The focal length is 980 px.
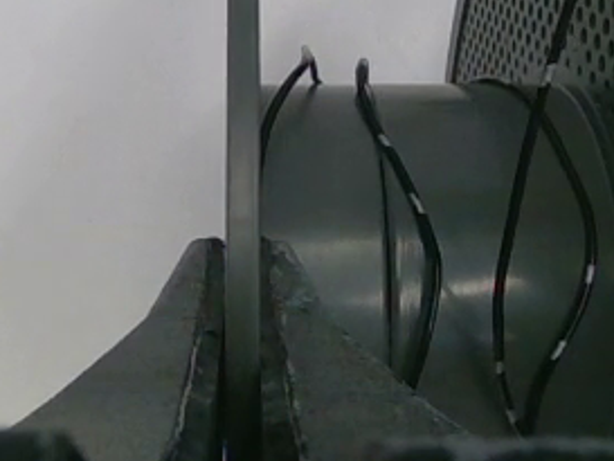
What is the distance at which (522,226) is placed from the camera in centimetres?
18.5

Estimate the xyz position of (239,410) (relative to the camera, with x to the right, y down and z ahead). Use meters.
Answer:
(-0.007, 0.019, 0.102)

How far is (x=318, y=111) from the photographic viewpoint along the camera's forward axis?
0.198 metres

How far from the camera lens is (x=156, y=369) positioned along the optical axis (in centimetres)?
9.5

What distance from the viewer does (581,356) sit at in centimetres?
17.8

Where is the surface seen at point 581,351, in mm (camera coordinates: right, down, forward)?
(47, 22, 178)

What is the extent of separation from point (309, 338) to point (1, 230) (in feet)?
0.945

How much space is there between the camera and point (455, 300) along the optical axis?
7.13 inches

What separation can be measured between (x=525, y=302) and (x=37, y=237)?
231 millimetres

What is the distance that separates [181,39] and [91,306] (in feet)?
0.342

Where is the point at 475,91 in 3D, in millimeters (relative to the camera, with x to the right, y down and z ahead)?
(34, -29, 207)

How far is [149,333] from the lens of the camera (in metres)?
0.106

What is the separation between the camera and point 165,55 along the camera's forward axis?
0.365 metres

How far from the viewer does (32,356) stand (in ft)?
1.177

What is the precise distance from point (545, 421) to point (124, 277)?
0.209 m

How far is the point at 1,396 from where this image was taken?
35.9 centimetres
